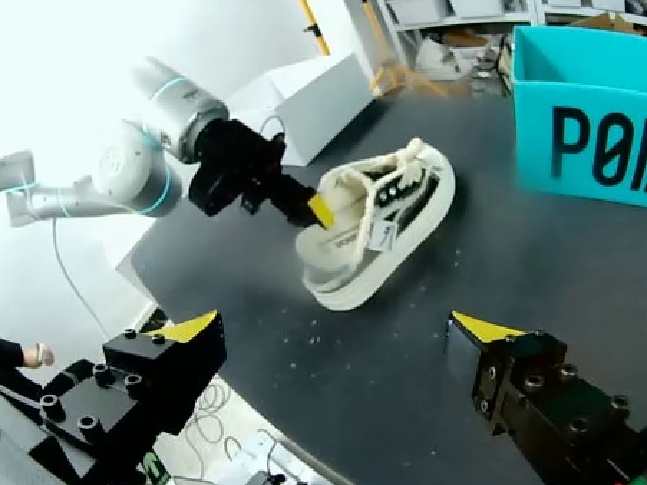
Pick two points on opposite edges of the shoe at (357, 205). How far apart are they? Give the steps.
Real span ≈ 13.8 cm
Edges: (325, 175), (409, 255)
Apparent span = √((409 - 325)² + (255 - 175)²) = 116 px
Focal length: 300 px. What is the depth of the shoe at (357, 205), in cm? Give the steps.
Depth = focal length × real span / apparent span = 300 × 13.8 / 116 = 35.7 cm
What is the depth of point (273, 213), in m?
0.54
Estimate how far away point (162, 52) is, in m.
1.30
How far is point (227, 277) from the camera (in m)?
0.46
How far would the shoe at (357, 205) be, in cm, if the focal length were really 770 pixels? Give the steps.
Depth = focal length × real span / apparent span = 770 × 13.8 / 116 = 91.6 cm
